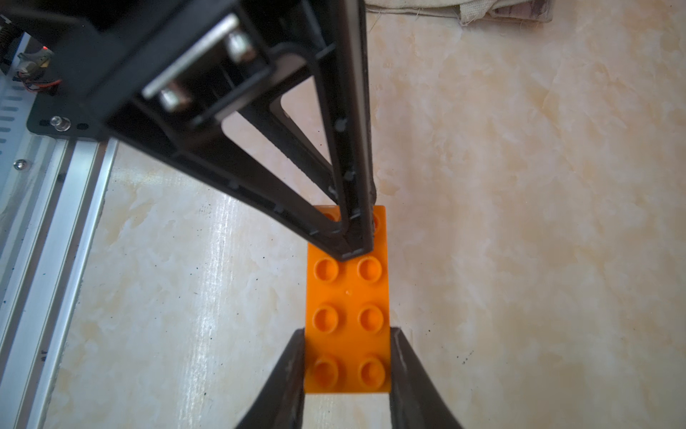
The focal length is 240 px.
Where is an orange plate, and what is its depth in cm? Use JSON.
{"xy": [346, 324], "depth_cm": 8.6}
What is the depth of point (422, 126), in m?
0.259
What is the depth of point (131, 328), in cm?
20.8
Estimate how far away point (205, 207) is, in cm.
23.2
